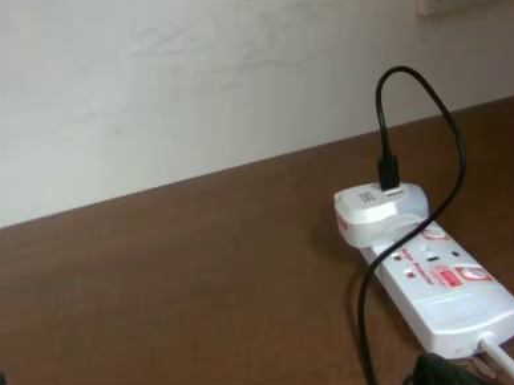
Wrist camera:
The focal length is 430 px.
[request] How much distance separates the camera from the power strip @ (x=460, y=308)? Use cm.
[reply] It's roughly 27.7 centimeters from the lens.
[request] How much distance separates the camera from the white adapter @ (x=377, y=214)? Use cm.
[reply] It's roughly 34.5 centimeters from the lens.
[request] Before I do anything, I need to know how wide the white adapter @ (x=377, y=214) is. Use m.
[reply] Approximately 0.069 meters.
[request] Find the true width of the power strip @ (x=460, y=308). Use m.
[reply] 0.088 meters, roughly.
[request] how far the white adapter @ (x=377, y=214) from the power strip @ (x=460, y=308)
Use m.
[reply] My estimate is 0.095 meters.
